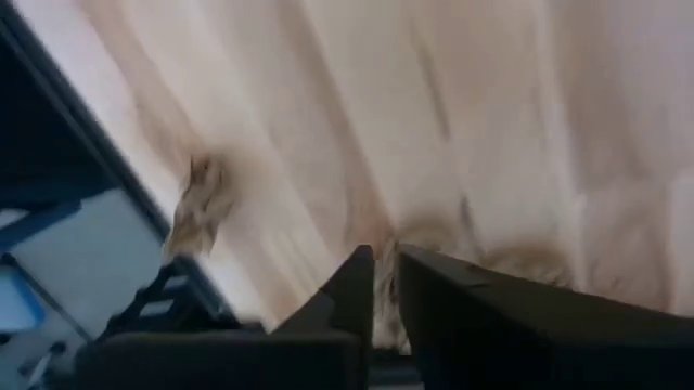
Find the depth of pixel x=204, y=139.
A) 487 mm
B) 190 mm
C) 304 mm
Answer: B
So how far away from us is pixel x=602, y=168 in this picture?
A) 36 mm
B) 151 mm
C) 308 mm
D) 74 mm
Answer: B
What distance separates pixel x=558, y=195 from pixel x=204, y=139?
A) 180 mm
B) 263 mm
Answer: A
